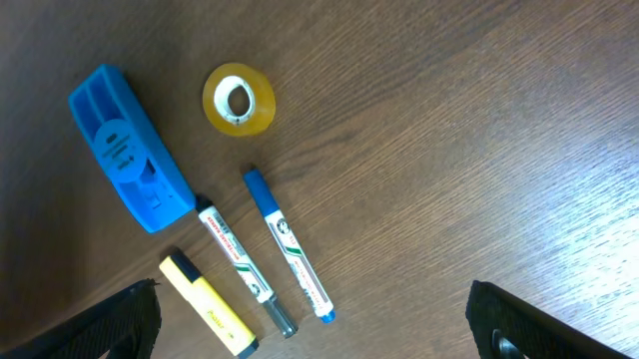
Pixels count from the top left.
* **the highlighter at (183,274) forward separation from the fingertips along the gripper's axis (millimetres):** 155
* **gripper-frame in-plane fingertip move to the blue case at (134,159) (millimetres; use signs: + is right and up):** [-155, -27]
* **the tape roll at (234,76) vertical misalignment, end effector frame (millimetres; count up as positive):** +40
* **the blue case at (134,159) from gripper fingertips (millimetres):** 240
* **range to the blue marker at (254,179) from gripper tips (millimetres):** 180
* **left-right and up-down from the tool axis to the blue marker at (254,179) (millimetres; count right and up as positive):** [-52, -40]
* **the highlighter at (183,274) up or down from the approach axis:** down
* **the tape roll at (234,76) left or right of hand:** left
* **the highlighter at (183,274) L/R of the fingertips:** left
